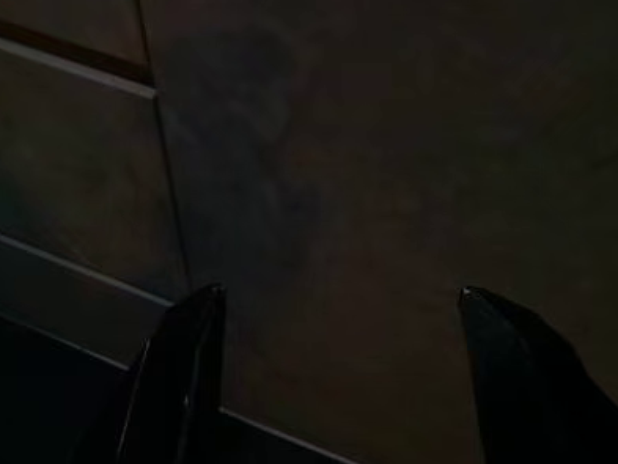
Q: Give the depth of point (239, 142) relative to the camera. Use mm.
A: roughly 291 millimetres
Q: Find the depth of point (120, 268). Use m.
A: roughly 0.466 metres
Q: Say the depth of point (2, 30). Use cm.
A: roughly 29.6 centimetres
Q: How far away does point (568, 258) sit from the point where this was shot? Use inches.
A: roughly 10.6 inches
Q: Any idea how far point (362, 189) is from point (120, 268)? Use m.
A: roughly 0.249 metres
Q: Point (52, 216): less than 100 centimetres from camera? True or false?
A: true
